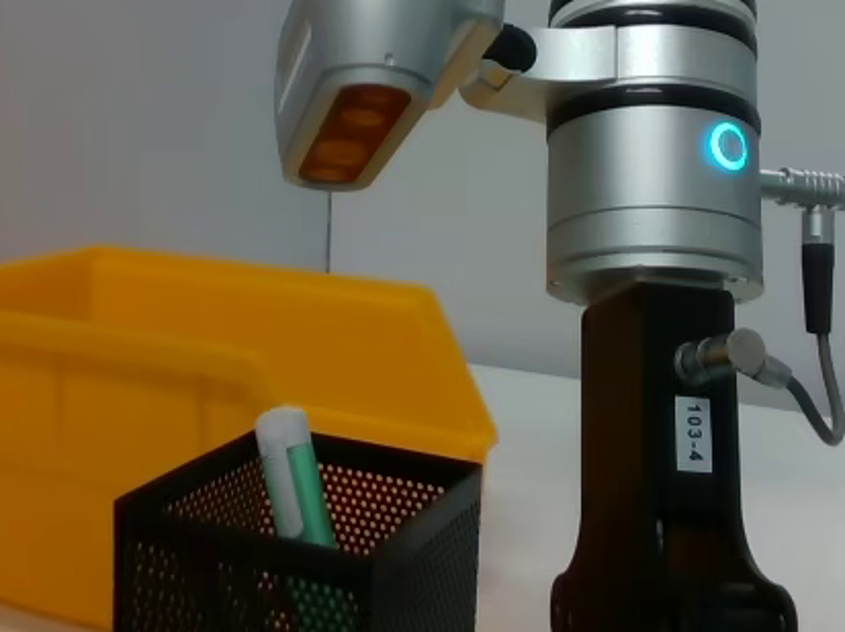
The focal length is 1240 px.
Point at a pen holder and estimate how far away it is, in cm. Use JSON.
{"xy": [305, 553], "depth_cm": 28.9}
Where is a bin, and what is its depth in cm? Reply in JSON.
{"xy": [121, 389], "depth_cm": 44.3}
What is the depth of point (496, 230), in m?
0.907
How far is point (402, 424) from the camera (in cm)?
54.5
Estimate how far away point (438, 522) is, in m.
0.320
